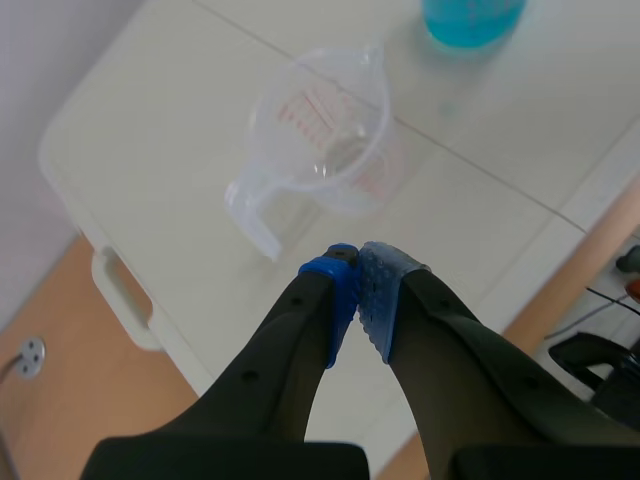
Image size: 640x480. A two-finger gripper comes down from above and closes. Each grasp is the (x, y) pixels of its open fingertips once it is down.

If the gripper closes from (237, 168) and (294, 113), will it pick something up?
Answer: Yes

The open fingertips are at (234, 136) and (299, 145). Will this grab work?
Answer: No

